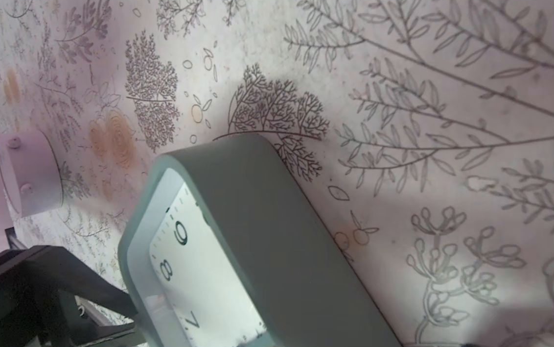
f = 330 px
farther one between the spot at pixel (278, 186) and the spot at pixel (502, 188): The spot at pixel (278, 186).
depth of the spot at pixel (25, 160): 13.2 inches.
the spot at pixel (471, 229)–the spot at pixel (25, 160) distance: 15.2 inches.
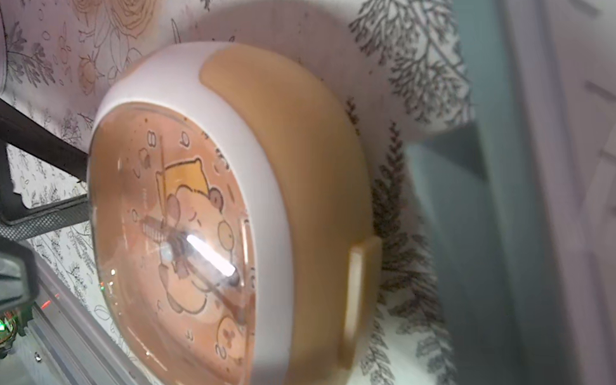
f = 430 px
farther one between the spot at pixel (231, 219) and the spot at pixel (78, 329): The spot at pixel (78, 329).
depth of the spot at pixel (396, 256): 4.5 inches.
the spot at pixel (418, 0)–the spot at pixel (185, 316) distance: 3.6 inches.
